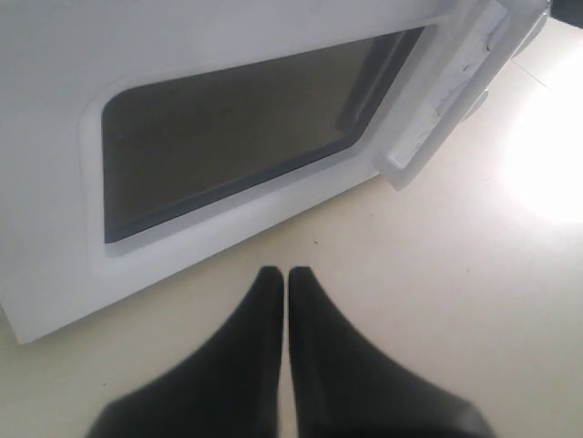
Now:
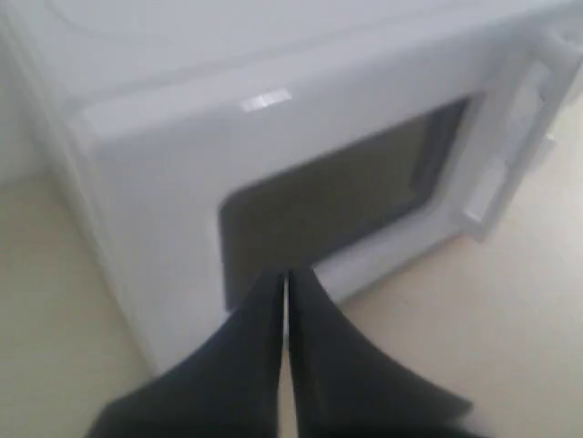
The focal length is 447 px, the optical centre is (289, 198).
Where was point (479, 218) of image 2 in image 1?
[402, 166]
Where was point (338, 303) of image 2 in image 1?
[243, 243]
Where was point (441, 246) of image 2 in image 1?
[357, 191]
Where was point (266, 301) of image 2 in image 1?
on the gripper
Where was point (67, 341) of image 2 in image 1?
out of view
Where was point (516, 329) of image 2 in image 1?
[419, 281]
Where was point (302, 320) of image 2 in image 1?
on the gripper
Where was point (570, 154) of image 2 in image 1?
[488, 112]
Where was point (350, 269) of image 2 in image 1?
[260, 208]
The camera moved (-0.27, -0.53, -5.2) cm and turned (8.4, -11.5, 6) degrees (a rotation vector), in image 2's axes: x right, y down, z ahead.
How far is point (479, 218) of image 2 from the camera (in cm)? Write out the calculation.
Match in image 1: (402, 166)
Lens distortion: small
With the camera's turn undone = (402, 166) rotated by (-8.4, 11.5, -6) degrees = (503, 214)
Disparity in x = 503 - 479 = 24 px
Pixels from centre = 503 - 289 = 214 px
Depth = (focal length × move right - pixels from centre × move ahead) / disparity = (447 × (-0.27) - 214 × (-5.2)) / 24 = (-120.69 - (-1112.8)) / 24 = 992.11 / 24 = 41.3 cm
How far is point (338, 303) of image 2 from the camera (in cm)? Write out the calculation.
Match in image 1: (243, 243)
Lens distortion: small
With the camera's turn undone = (243, 243) rotated by (-8.4, 11.5, -6) degrees = (342, 311)
Disparity in y = 311 - 303 = 8 px, too small to triangulate
Depth ≈ 41.3 cm
